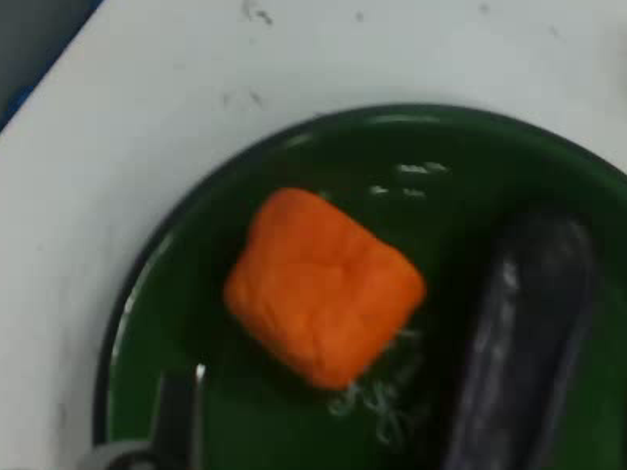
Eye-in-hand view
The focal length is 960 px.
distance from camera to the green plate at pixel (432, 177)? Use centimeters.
36.2

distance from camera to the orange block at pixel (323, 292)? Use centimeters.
30.5

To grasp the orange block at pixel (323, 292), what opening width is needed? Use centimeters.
5.8

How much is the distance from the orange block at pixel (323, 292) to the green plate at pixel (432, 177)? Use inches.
3.2

